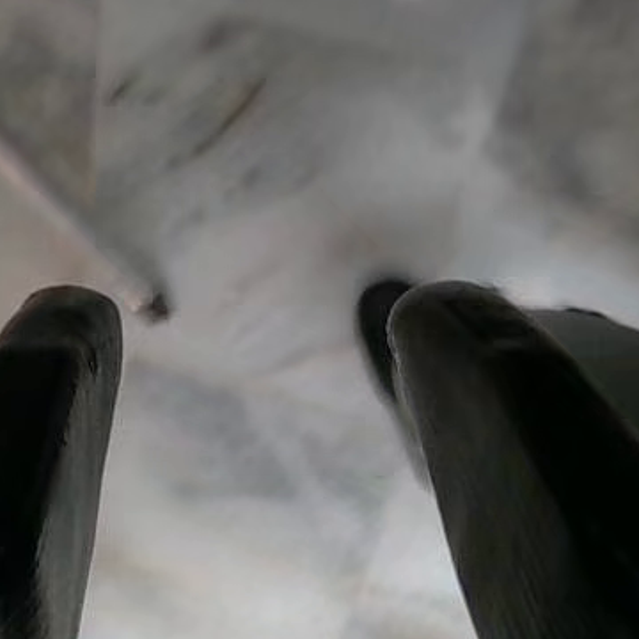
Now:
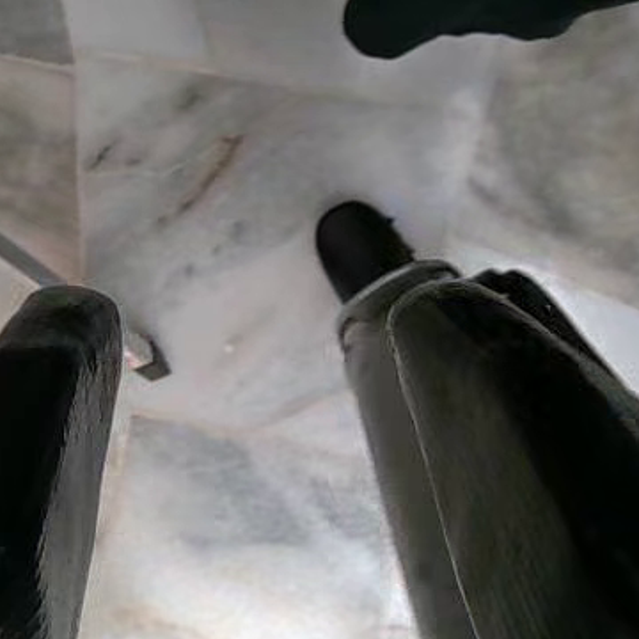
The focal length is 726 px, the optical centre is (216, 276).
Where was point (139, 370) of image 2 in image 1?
[139, 312]
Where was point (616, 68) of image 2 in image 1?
out of view
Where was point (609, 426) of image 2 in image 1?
on the gripper
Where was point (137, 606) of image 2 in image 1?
[117, 550]
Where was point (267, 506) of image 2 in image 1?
[256, 458]
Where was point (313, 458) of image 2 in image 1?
[307, 413]
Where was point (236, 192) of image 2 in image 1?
[253, 138]
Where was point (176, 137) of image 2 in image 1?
[197, 77]
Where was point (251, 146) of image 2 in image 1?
[271, 92]
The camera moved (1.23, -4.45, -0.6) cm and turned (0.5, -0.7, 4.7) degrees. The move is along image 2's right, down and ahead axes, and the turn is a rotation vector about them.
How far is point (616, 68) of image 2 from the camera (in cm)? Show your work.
Same point in image 1: out of view, so can't triangulate
Depth by eye ≈ 58.7 cm
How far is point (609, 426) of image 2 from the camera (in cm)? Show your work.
Same point in image 1: it moves with the camera, so can't triangulate
Depth by eye ≈ 6.5 cm
